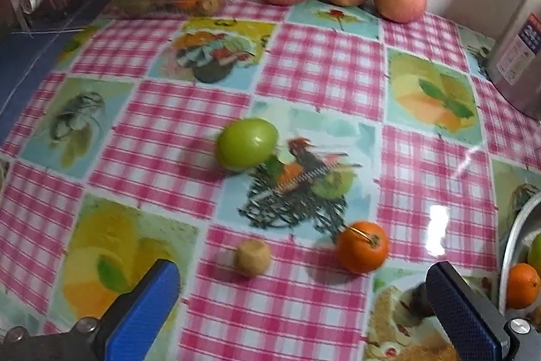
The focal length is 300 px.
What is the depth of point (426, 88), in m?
0.295
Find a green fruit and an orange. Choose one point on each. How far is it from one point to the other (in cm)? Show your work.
Green fruit: pixel (245, 144), depth ≈ 20.9 cm
Orange: pixel (524, 284), depth ≈ 17.7 cm
Gap in the image plane ≈ 24.6 cm
Depth gap = 20.9 - 17.7 = 3.2 cm
Distance = √(gap in the image plane² + depth gap²) = √(24.6² + 3.2²) = 24.8 cm
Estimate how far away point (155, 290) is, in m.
0.087
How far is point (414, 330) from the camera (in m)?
0.189
